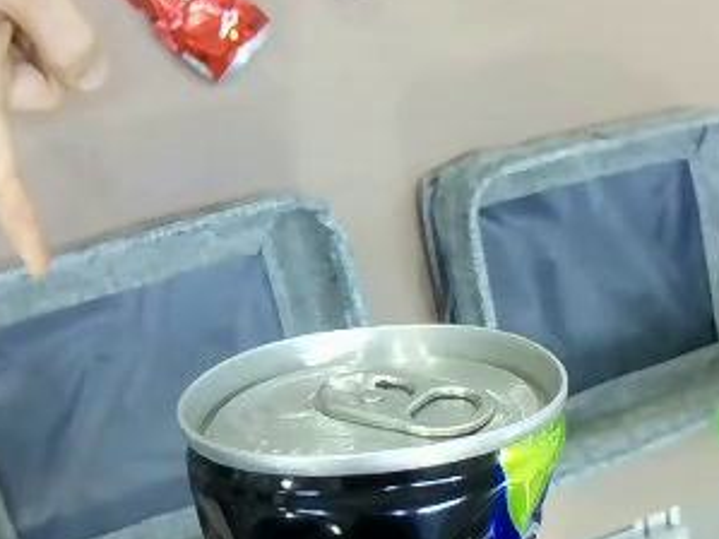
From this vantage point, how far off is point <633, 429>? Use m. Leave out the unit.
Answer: 0.618
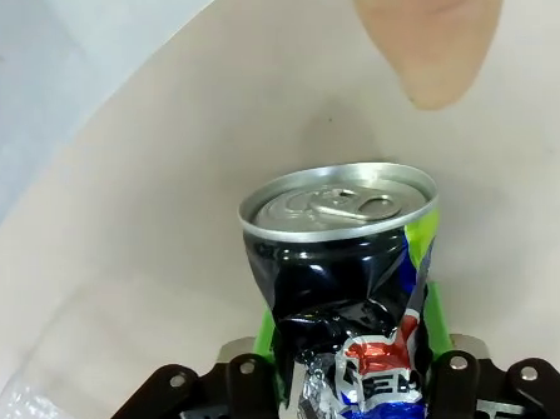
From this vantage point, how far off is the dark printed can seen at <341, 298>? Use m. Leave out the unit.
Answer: 0.107
